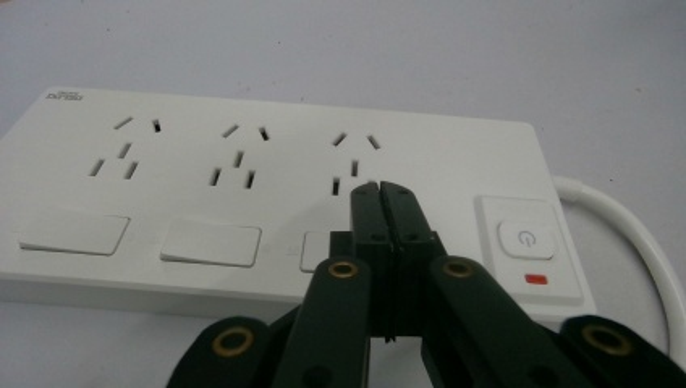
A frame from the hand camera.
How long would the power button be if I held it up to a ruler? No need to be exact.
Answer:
2 centimetres
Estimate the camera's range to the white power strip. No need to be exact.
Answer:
12 centimetres
